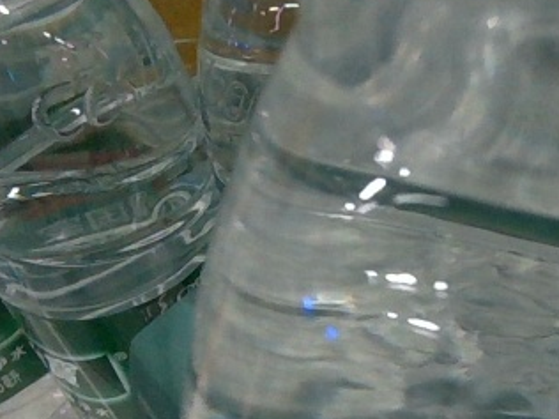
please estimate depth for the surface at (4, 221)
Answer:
It's about 0.161 metres away.
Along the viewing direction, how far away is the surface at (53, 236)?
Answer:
Close to 0.162 metres.
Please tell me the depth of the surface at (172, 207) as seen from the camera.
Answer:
Depth: 0.166 metres.
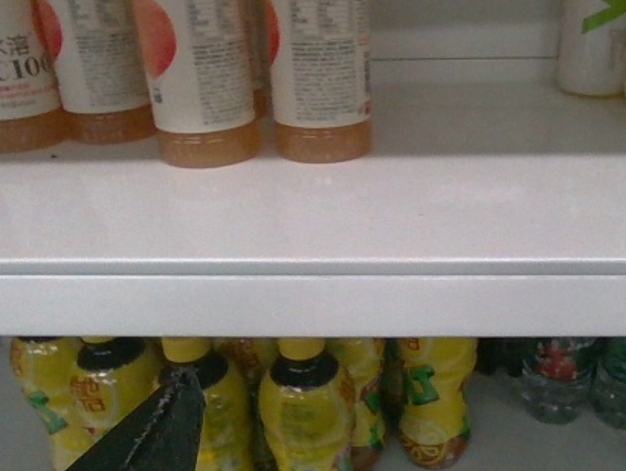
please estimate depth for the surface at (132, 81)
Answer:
It's about 0.432 metres away.
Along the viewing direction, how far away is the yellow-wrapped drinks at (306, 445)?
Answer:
Close to 0.405 metres.
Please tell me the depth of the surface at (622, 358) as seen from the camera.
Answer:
Depth: 0.513 metres.
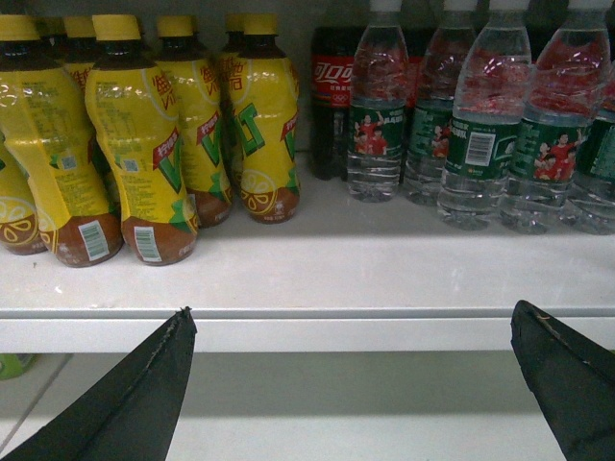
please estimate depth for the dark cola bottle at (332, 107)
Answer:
It's about 0.470 metres away.
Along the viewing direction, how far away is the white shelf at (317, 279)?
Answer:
Close to 0.342 metres.
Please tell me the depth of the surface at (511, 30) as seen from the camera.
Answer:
Depth: 0.331 metres.
